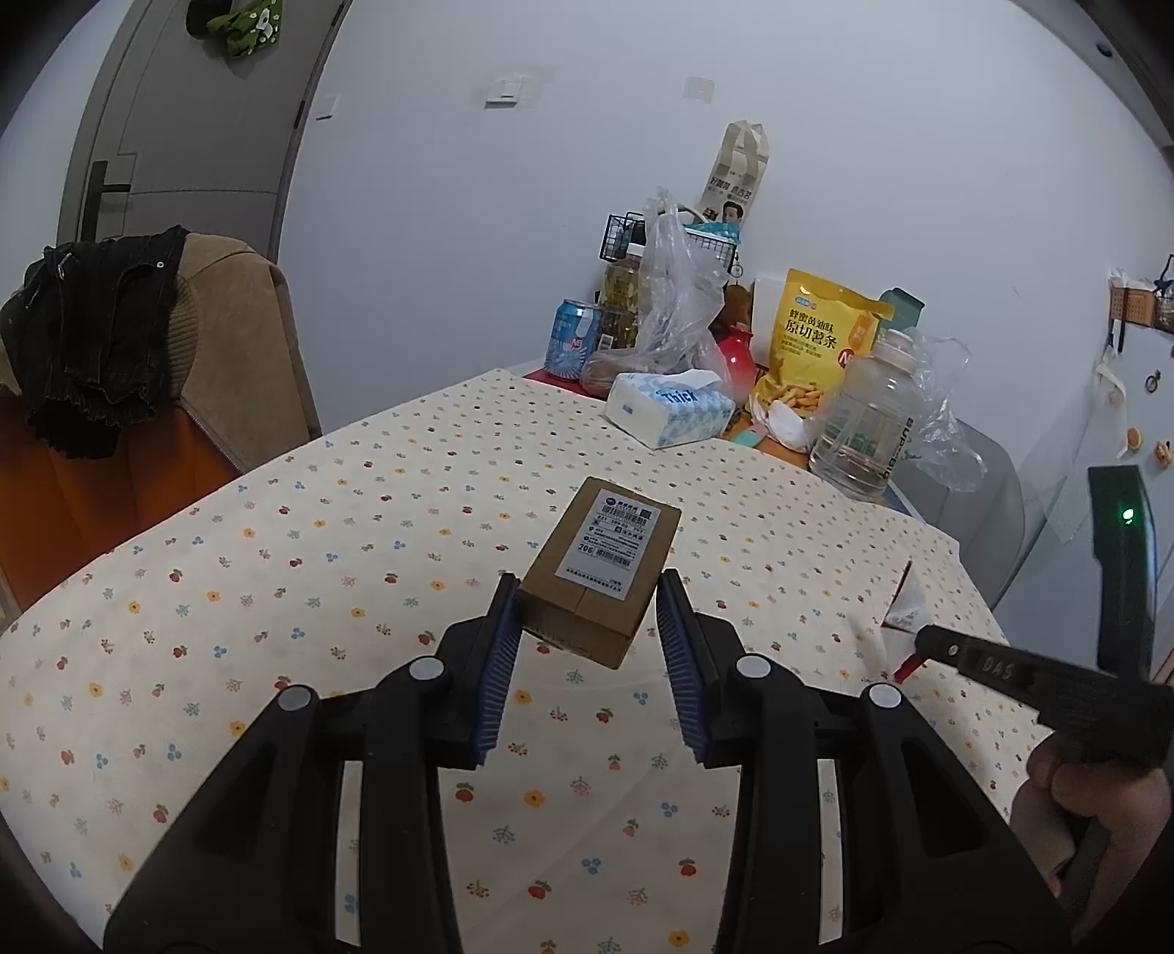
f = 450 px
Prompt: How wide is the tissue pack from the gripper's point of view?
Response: 78 millimetres

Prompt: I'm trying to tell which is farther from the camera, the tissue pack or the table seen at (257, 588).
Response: the tissue pack

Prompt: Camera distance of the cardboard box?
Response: 117 millimetres

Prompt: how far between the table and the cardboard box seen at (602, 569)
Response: 188 millimetres

